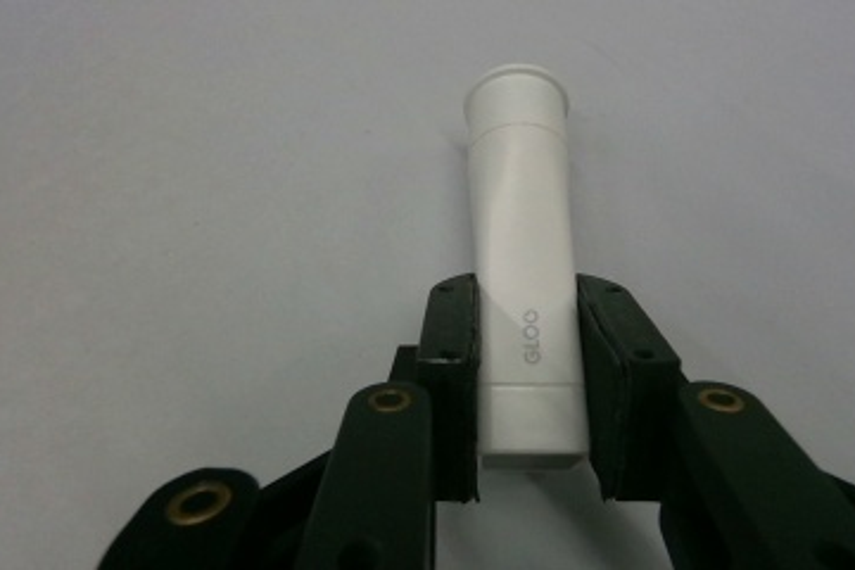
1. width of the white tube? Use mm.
16 mm
